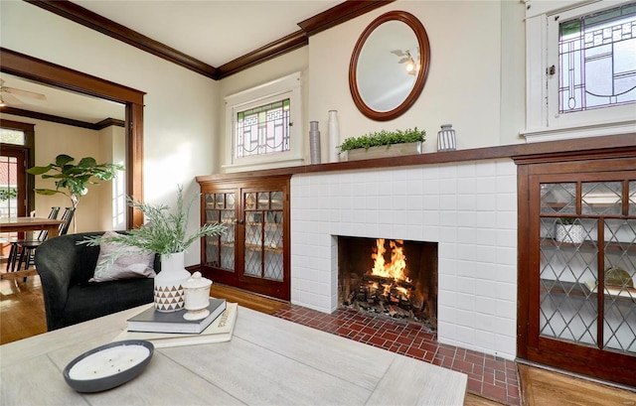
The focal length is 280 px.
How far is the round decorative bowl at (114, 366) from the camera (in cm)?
83.8
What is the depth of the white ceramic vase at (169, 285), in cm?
113.9
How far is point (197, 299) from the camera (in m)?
1.096
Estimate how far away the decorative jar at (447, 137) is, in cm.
204.5
